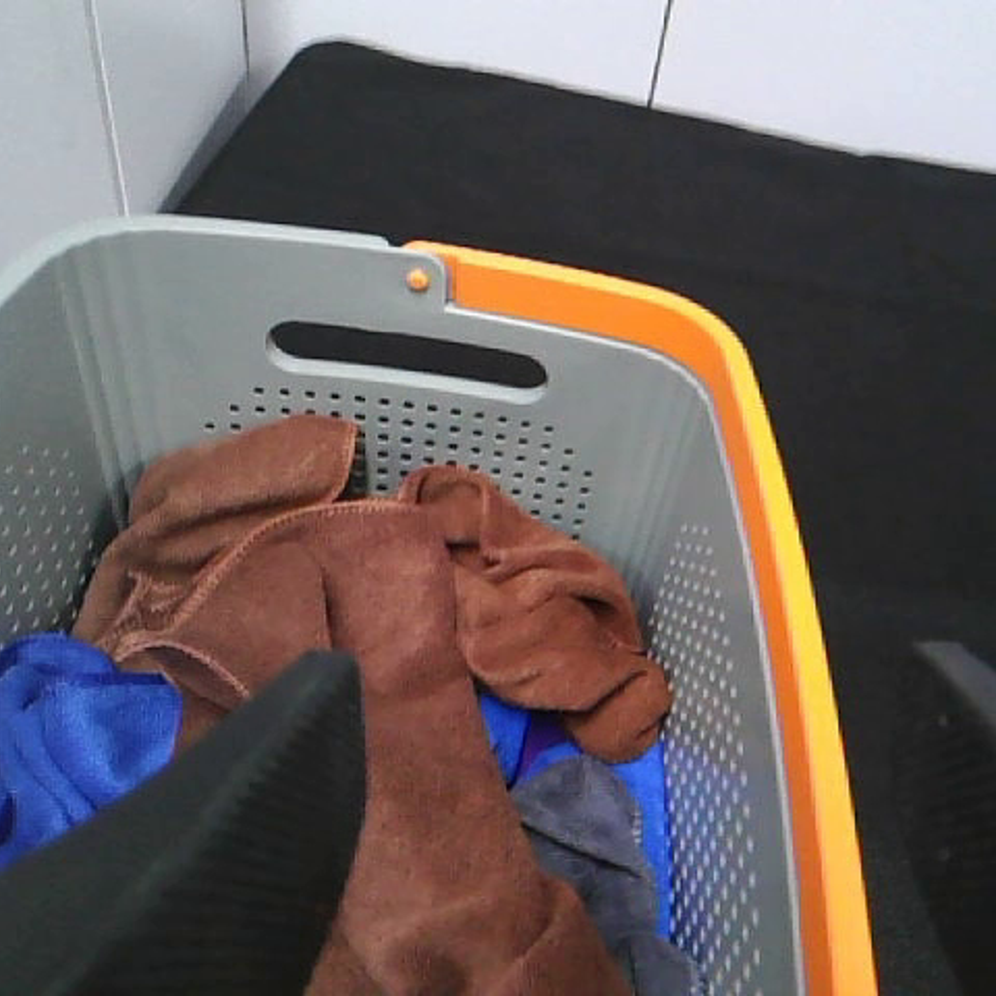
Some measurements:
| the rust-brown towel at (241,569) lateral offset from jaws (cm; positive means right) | -14.2 |
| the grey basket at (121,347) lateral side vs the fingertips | left |
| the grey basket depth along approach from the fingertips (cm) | 29.6 |
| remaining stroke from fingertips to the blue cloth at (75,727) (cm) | 18.3 |
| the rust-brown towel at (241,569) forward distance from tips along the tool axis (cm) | 24.8 |
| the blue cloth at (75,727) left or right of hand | left |
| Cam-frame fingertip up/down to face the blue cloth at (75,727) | down |
